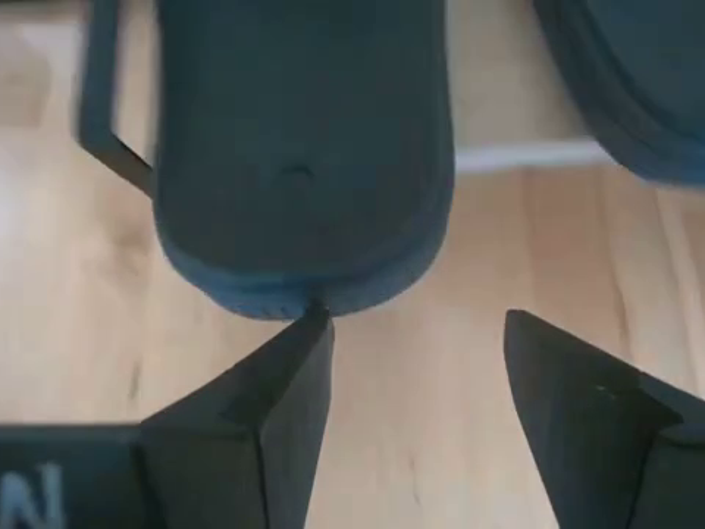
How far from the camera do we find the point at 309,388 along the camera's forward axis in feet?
0.28

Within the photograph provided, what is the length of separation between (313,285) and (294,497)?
0.05 metres

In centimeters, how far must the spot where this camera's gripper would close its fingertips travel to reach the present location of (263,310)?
4.5

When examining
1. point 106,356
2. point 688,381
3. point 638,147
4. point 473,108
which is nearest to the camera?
point 638,147

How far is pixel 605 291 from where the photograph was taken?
0.863 feet

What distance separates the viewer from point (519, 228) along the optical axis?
27.9 centimetres

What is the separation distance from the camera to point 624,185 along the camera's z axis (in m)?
0.28

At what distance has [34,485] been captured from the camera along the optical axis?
0.118 feet

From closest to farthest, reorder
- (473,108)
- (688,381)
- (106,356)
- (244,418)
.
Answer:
(244,418) → (473,108) → (688,381) → (106,356)

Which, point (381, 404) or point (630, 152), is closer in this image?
point (630, 152)

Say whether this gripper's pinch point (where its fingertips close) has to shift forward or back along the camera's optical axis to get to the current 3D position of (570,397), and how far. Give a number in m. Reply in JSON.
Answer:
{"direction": "back", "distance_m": 0.032}

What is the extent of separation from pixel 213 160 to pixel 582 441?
0.371ft

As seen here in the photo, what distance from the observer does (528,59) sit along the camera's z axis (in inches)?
6.04

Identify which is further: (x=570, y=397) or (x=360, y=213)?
(x=360, y=213)

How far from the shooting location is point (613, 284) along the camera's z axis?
264 mm

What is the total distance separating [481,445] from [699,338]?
13.4cm

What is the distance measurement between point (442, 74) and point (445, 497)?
0.21m

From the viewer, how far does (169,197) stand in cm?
13.4

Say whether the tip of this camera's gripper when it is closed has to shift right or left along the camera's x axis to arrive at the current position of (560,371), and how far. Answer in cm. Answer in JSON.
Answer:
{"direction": "right", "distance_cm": 2.0}

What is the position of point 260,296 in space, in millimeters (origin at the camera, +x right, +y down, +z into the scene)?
(-24, 8, 126)

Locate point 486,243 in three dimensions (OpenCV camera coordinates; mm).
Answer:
(80, -13, 279)

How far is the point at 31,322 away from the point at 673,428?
13.59 inches

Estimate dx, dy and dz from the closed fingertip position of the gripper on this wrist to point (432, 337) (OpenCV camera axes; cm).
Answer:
(3.0, 2.3, 16.2)

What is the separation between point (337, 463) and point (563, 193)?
20.3 centimetres

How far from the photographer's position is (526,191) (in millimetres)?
284

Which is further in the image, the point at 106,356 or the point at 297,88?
the point at 106,356

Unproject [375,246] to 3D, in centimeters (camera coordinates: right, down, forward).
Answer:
(0.6, -0.5, 12.4)
